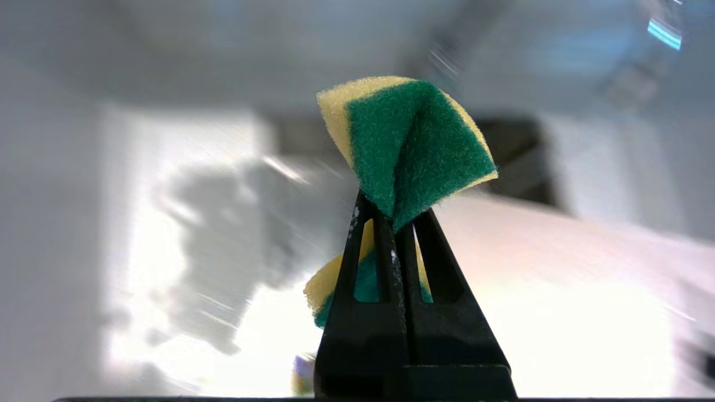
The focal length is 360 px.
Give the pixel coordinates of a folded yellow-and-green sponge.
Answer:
(413, 146)

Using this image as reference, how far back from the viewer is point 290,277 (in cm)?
49.2

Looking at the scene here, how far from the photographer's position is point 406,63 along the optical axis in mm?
594
